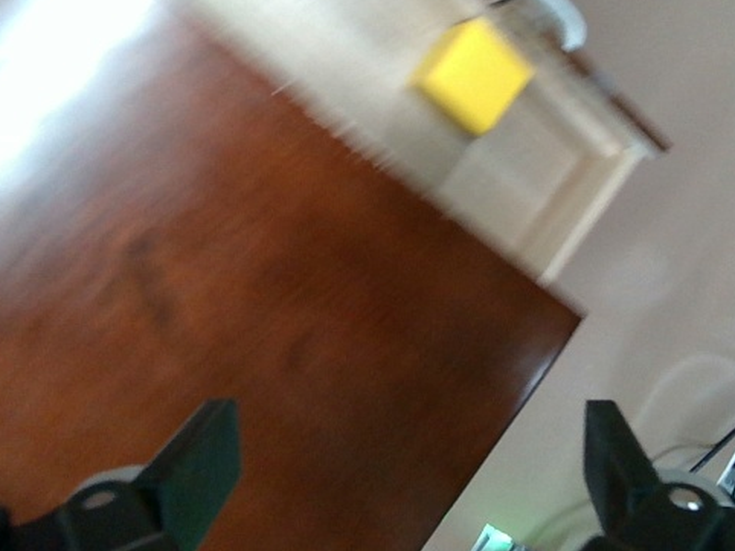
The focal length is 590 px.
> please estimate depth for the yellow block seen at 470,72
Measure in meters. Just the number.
0.367
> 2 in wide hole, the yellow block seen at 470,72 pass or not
No.
